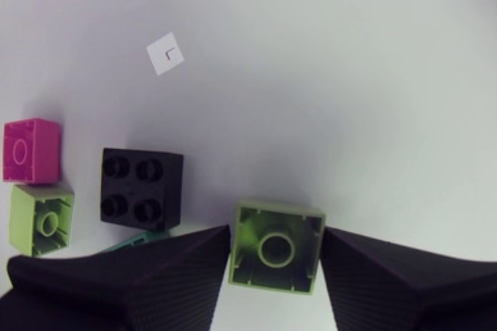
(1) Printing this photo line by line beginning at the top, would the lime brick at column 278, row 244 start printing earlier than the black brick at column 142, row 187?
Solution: No
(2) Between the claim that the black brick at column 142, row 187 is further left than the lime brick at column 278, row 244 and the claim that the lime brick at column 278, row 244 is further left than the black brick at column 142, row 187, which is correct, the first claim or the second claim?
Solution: The first claim
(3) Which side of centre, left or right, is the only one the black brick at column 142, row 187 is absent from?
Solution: Right
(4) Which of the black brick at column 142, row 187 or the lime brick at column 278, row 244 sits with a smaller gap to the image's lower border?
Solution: The lime brick
